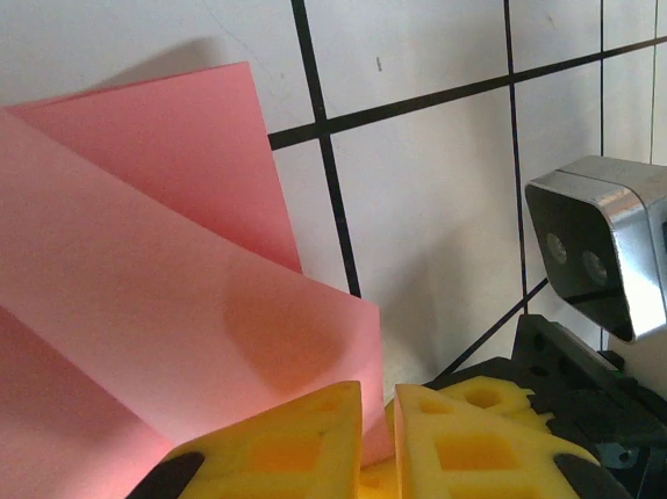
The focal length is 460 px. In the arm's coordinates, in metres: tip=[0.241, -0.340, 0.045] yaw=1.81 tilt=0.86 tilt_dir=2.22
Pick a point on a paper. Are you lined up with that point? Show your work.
Paper: pixel (198, 331)
Where the gripper would land if it went straight down: (288, 363)
Offset right in the image ≈ -0.021 m
Offset up in the image ≈ 0.013 m
Image right, in the arm's axes = (cos(yaw), sin(yaw)) = (cos(1.81), sin(1.81)) = (-0.237, 0.972)
Image up, in the arm's axes = (-sin(yaw), cos(yaw)) = (-0.972, -0.237)
Move = offset right × image right + offset up × image up = -0.021 × (-0.237, 0.972) + 0.013 × (-0.972, -0.237) = (-0.008, -0.023) m
Target = tip + move = (0.241, -0.340) + (-0.008, -0.023) = (0.233, -0.363) m
Distance to move = √((-0.008)² + (-0.023)²) = 0.024 m
Lined up (within 0.02 m)? 0.024 ≥ 0.02, so no
